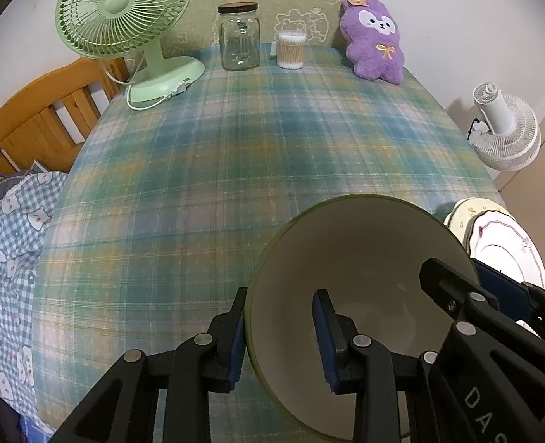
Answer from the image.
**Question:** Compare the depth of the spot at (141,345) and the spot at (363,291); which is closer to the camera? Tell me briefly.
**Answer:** The spot at (363,291) is nearer.

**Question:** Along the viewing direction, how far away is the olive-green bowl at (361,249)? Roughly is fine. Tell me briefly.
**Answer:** I'd estimate 13 centimeters.

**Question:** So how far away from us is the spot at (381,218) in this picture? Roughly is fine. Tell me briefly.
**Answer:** The spot at (381,218) sits about 12 centimeters away.

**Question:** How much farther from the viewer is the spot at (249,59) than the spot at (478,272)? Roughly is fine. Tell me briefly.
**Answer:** Close to 28 centimeters.

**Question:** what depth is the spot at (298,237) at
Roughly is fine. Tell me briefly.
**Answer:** Looks like 12 centimeters.

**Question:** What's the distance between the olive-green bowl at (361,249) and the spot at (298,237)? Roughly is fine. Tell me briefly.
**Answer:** Roughly 4 centimeters in a straight line.

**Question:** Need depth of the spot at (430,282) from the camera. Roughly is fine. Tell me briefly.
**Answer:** Maybe 9 centimeters.

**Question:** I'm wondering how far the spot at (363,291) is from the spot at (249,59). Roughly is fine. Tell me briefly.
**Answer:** Around 44 centimeters.

